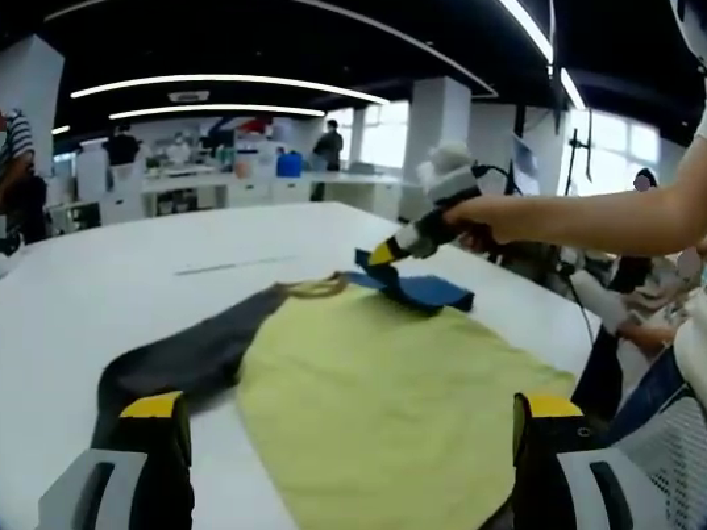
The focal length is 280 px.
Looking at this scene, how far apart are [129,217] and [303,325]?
2281 mm

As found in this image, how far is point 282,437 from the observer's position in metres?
0.198

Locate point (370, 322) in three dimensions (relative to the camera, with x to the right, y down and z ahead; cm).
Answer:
(2.4, 8.1, 38.5)

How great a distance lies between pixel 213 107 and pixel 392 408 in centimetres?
603.1

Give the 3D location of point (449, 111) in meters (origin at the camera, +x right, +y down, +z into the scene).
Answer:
(1.425, -2.310, 3.534)

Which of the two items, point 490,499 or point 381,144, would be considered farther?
point 381,144

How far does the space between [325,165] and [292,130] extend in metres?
2.389

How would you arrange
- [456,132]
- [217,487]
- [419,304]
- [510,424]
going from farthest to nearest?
[456,132], [419,304], [510,424], [217,487]

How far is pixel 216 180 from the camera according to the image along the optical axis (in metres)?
2.175

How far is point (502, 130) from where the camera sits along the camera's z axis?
3.702 m

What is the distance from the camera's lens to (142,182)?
5.805 ft

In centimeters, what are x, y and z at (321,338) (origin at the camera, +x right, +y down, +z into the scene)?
(-3.9, 9.1, 33.8)

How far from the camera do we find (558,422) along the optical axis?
0.210 feet

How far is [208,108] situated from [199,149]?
883 millimetres

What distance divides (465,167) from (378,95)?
5281 mm

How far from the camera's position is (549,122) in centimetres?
309.0

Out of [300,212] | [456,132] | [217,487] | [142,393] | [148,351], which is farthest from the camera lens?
[456,132]

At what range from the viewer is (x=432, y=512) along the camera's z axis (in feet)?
0.449

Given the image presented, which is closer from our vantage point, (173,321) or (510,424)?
(510,424)

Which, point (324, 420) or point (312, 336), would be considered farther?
point (312, 336)

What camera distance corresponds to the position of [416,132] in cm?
392.9

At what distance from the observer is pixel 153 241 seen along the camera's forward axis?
643 millimetres

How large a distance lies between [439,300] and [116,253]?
793mm
